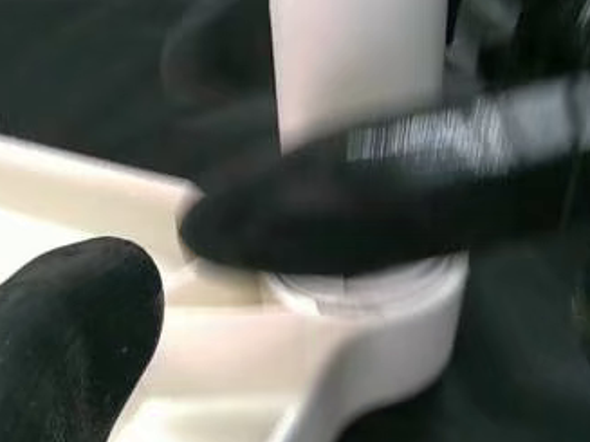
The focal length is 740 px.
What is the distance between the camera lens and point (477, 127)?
0.119 meters

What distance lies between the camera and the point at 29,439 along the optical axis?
6.4 centimetres

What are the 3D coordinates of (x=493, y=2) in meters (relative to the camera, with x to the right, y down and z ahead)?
(0.042, -0.046, 0.155)

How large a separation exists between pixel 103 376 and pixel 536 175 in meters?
0.075

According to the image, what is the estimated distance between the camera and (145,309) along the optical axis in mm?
94

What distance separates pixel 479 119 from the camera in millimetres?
120

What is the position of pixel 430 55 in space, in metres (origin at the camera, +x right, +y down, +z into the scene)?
(0.030, -0.037, 0.162)

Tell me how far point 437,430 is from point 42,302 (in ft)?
0.581

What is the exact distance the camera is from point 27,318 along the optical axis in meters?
0.072

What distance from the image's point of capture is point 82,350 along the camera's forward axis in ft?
0.253

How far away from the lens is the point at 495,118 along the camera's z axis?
4.75 inches

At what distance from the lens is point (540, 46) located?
139mm

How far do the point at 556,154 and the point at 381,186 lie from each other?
0.030m

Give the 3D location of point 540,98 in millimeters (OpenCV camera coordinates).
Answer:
(42, -21, 125)

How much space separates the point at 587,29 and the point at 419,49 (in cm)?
4.0

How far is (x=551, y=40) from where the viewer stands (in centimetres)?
13.5

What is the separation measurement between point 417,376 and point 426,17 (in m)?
0.114

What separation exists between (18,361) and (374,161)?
0.213ft

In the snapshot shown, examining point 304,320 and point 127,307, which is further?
point 304,320
